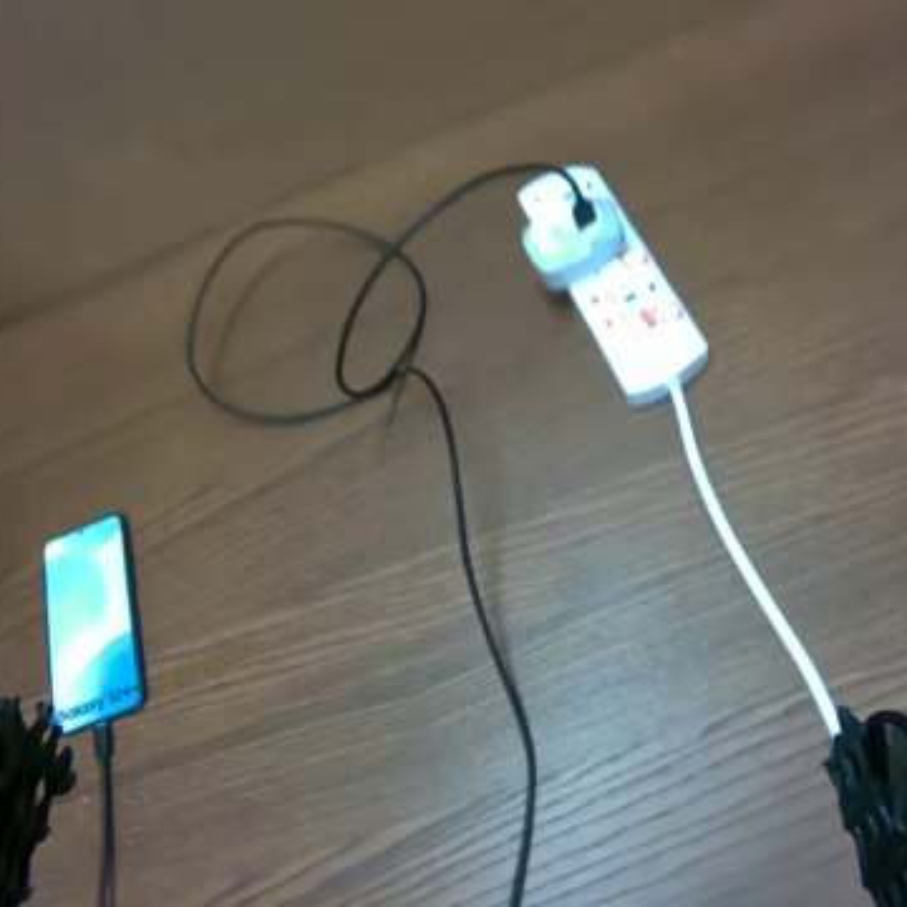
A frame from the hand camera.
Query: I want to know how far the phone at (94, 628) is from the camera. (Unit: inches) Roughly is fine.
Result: 24 in.
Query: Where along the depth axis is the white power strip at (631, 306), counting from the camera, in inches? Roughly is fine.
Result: 23 in.
